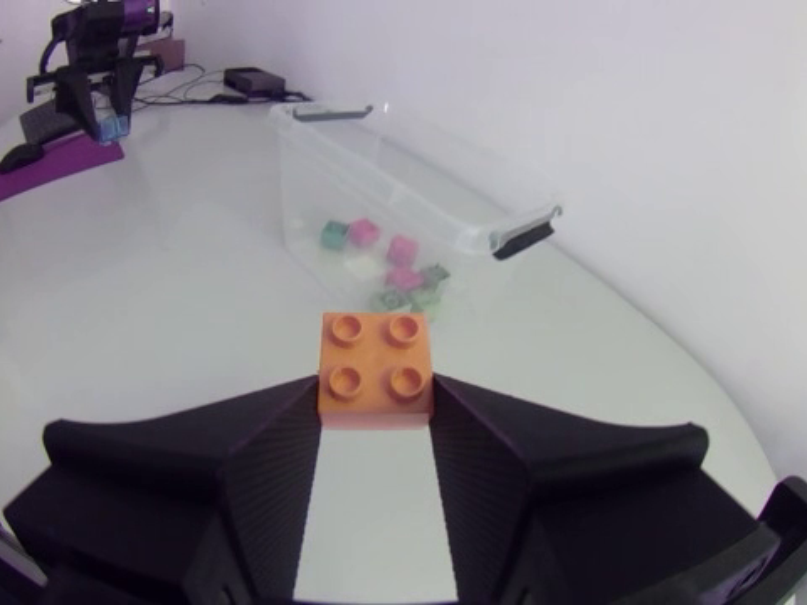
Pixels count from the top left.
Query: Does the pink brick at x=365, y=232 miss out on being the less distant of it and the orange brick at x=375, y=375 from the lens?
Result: Yes
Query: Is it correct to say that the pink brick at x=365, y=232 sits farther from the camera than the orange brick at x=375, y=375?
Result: Yes
